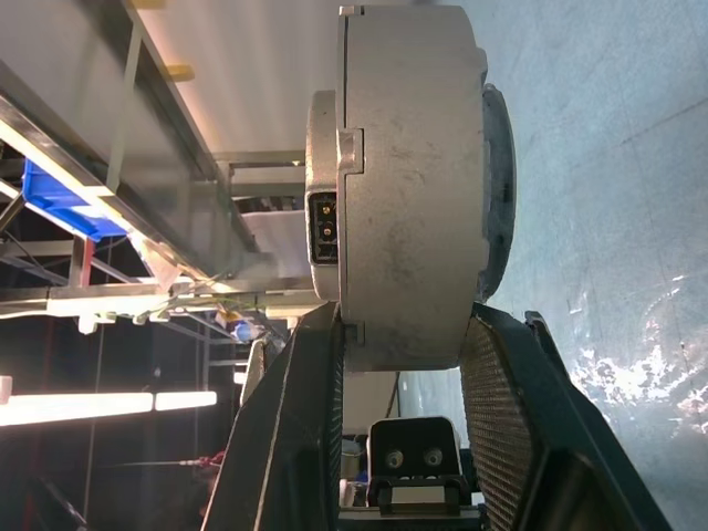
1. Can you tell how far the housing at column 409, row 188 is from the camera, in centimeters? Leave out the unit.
7.8
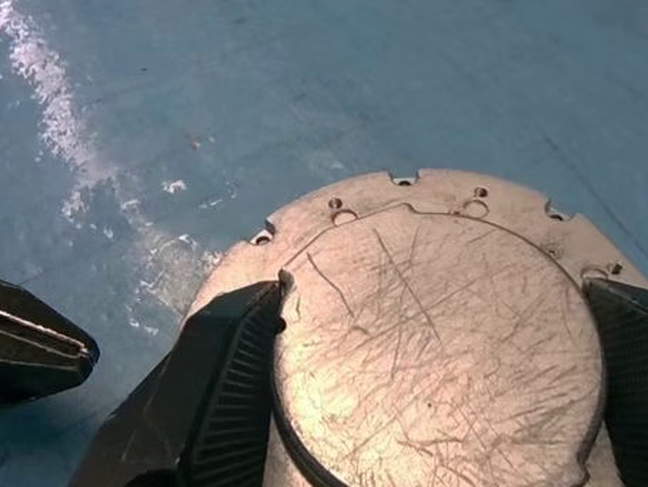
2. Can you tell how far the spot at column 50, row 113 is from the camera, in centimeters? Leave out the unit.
20.6
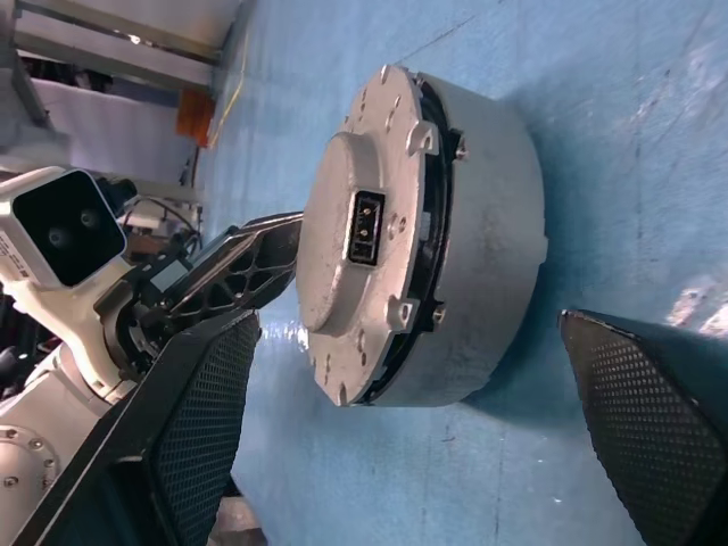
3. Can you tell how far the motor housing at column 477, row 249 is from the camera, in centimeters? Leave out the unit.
9.6
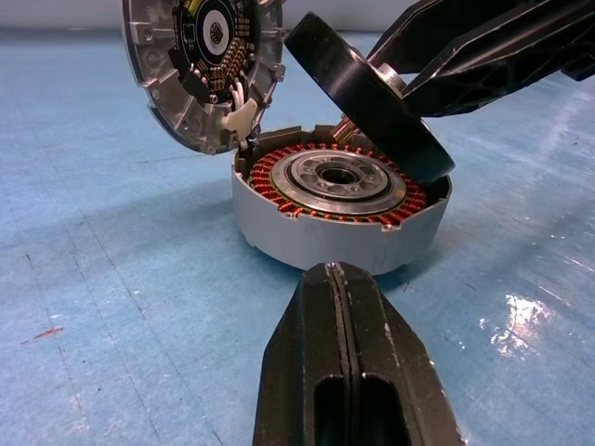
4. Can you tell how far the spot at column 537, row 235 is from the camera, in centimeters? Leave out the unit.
19.5
